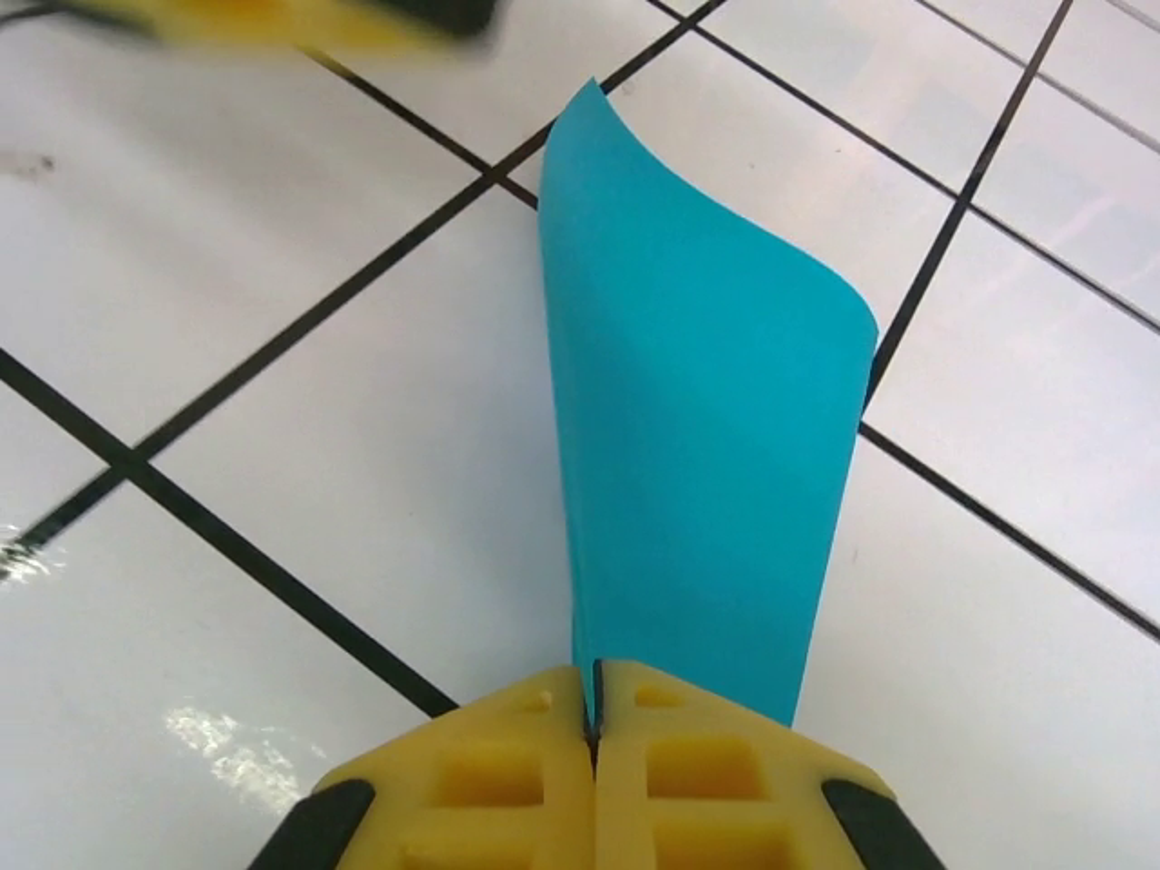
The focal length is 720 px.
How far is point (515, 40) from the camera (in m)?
0.195
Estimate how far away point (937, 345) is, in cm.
17.9
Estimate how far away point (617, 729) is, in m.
0.072
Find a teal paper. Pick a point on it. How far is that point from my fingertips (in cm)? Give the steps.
Where the fingertips would meet: pixel (595, 706), depth ≈ 9.3 cm
Teal paper: pixel (711, 348), depth ≈ 15.4 cm
Ahead = object depth − fingertip depth = 15.4 − 9.3 = 6.1 cm
Right of the fingertips ≈ 2.6 cm
Down from the fingertips ≈ -5.5 cm
Straight-line distance = √(ahead² + right² + down²) = √(6.1² + 2.6² + (-5.5)²) = 8.6 cm
